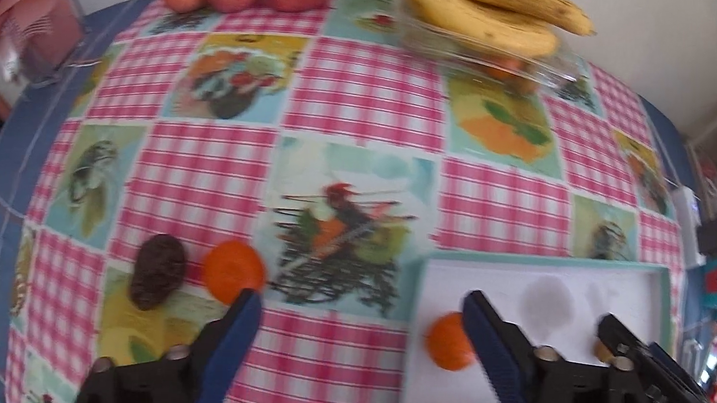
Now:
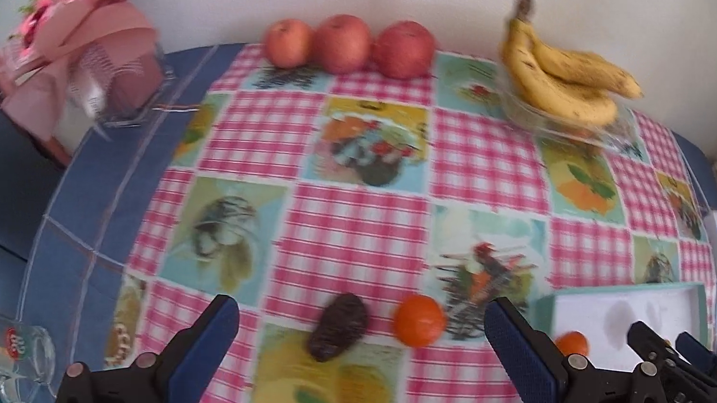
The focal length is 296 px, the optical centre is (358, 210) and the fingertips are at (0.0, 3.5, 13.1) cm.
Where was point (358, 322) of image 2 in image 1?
[165, 266]
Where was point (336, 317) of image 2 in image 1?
[146, 259]
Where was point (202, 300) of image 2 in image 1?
[68, 245]
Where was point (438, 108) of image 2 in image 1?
[323, 37]
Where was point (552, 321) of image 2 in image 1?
[417, 292]
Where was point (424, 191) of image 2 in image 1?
[275, 122]
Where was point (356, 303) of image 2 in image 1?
[167, 245]
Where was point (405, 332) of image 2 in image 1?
[213, 281]
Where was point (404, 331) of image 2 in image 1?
[212, 280]
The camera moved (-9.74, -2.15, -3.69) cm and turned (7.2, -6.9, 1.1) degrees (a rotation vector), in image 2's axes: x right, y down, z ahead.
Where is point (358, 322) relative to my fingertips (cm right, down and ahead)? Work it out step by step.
In image 1: (165, 266)
Lens distortion: too large to triangulate
Depth by eye ≈ 18.7 cm
Right of the camera ≈ 0.0 cm
Down from the camera ≈ 7.5 cm
Offset = (right, down, depth) − fingertips = (0.0, 7.5, 18.7) − (0.0, 3.5, 13.1) = (0.0, 4.0, 5.6) cm
Would closing now pinch that exact spot? no
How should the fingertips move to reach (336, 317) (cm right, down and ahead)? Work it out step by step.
In image 1: (146, 259)
Lens distortion: too large to triangulate
Depth by eye ≈ 19.3 cm
Right of the camera ≈ -1.5 cm
Down from the camera ≈ 7.3 cm
Offset = (right, down, depth) − fingertips = (-1.5, 7.3, 19.3) − (0.0, 3.5, 13.1) = (-1.5, 3.8, 6.2) cm
Would closing now pinch that exact spot? no
